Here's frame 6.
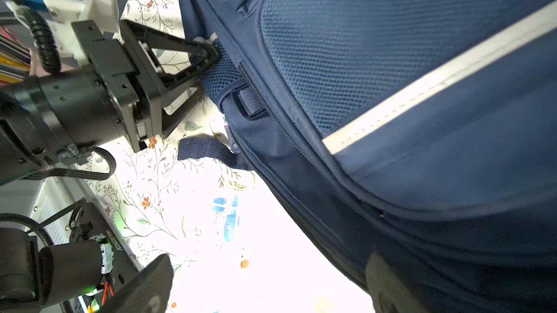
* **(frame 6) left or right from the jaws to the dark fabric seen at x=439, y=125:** right
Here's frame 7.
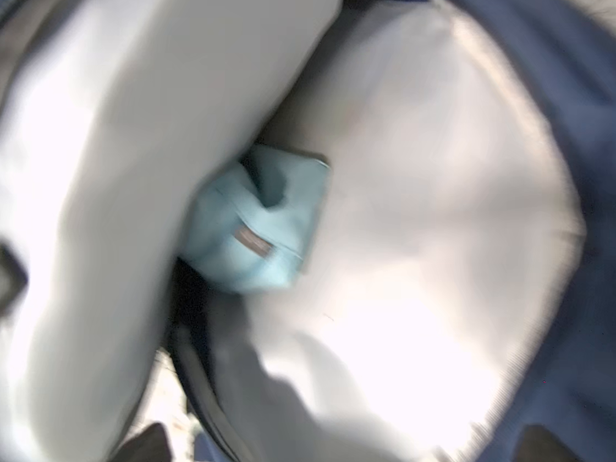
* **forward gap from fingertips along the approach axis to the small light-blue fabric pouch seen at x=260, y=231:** 0.12 metres
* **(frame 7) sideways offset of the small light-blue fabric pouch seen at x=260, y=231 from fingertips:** left by 0.05 metres
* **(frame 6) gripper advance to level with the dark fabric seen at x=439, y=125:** 0.02 metres
